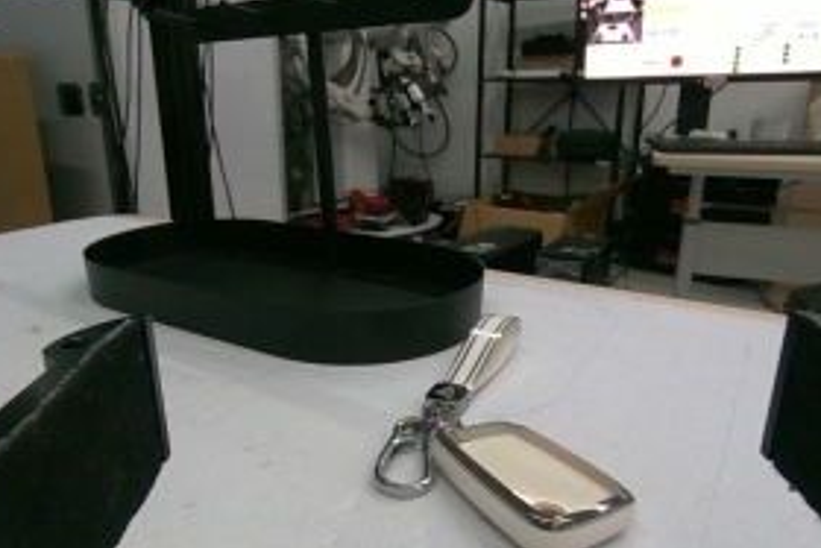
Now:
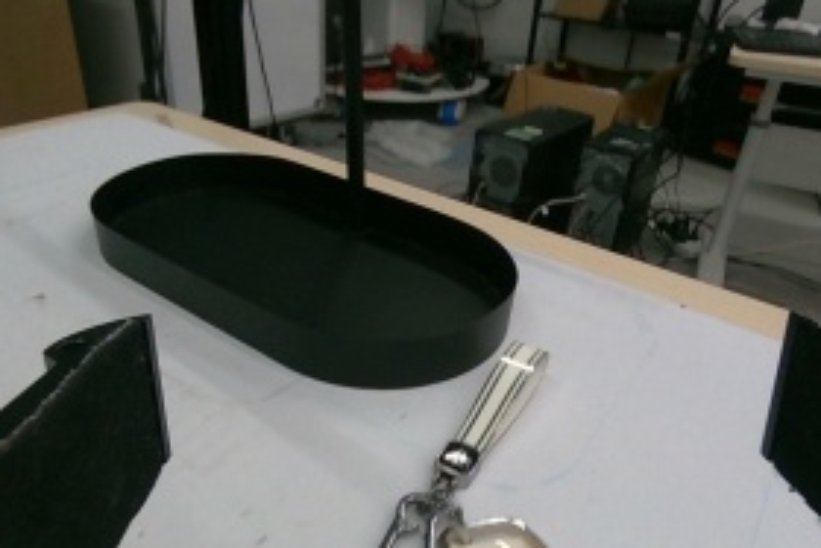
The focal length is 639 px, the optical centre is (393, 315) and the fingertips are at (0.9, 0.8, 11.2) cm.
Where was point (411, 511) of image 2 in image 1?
[408, 431]
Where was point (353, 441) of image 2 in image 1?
[346, 397]
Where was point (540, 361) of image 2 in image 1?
[510, 327]
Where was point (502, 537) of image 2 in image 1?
[499, 434]
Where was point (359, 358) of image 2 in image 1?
[345, 337]
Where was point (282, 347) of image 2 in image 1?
[273, 340]
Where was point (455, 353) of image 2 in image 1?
[433, 329]
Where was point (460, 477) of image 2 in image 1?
[451, 404]
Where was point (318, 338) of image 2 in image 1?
[305, 317]
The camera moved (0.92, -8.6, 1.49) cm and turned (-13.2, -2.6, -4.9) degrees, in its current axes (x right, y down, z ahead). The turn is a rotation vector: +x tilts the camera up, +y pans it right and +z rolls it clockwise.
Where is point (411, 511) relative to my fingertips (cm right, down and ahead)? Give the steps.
Match in image 1: (408, 431)
Lens distortion: small
With the camera's turn undone = (408, 431) rotated by (13.2, 2.6, 4.9) degrees = (433, 285)
Parallax in y = 285 - 511 = -226 px
Pixels from centre = 285 - 315 = -30 px
Depth = (focal length * move down - pixels from centre * move ahead) / parallax = (639 * (-8.6) - (-30) * 1.49) / (-226) = (-5495.4 - (-44.7)) / (-226) = -5450.7 / (-226) = 24.1 cm
Right of the camera = (x - centre x) * depth / focal length = (411 - 393) * 24.1 / 639 = 0.7 cm
Down from the camera = (y - centre y) * depth / focal length = (511 - 315) * 24.1 / 639 = 7.4 cm
Offset = (right, down, depth) - fingertips = (0.7, 7.4, 24.1) - (0.9, 0.8, 11.2) = (-0.2, 6.6, 12.9) cm
If I closed now, would that point be between the fingertips? no
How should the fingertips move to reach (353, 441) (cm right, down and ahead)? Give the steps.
Match in image 1: (346, 397)
Lens distortion: small
With the camera's turn undone = (346, 397) rotated by (13.2, 2.6, 4.9) degrees = (375, 246)
Parallax in y = 246 - 441 = -195 px
Pixels from centre = 246 - 315 = -69 px
Depth = (focal length * move down - pixels from centre * move ahead) / parallax = (639 * (-8.6) - (-69) * 1.49) / (-195) = (-5495.4 - (-102.81)) / (-195) = -5392.59 / (-195) = 27.7 cm
Right of the camera = (x - centre x) * depth / focal length = (353 - 393) * 27.7 / 639 = -1.7 cm
Down from the camera = (y - centre y) * depth / focal length = (441 - 315) * 27.7 / 639 = 5.5 cm
Offset = (right, down, depth) - fingertips = (-1.7, 5.5, 27.7) - (0.9, 0.8, 11.2) = (-2.6, 4.7, 16.5) cm
If I closed now, would that point be between the fingertips? no
